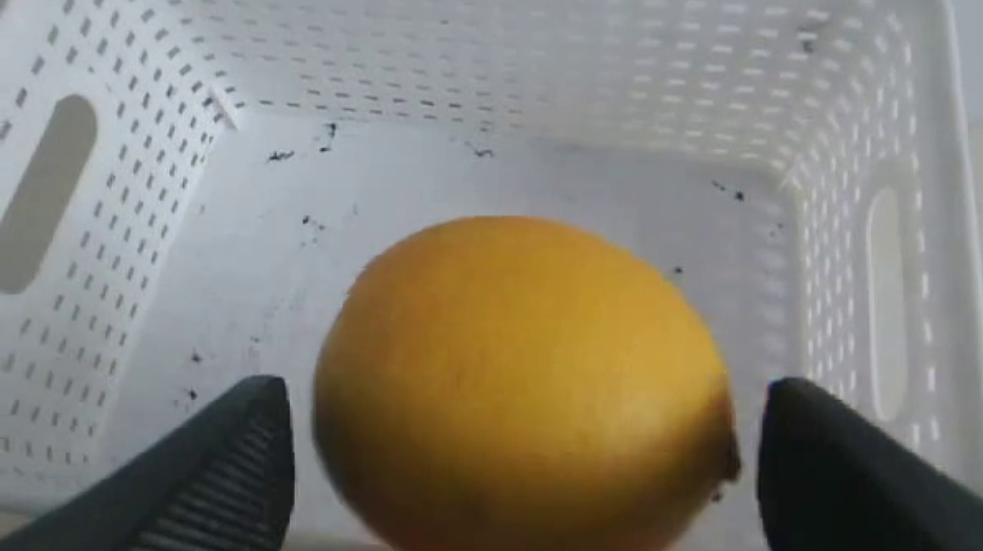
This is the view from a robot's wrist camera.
<question>need to line up on the basket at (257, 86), how much each way
(in cm) A rough figure will do. Answer in a sentence.</question>
<answer>Adjust 9 centimeters to the left and 2 centimeters up.</answer>
<question>Camera-to-basket range? (in cm) A rough figure will do. Answer in a sentence.</question>
<answer>That's 27 centimeters.</answer>
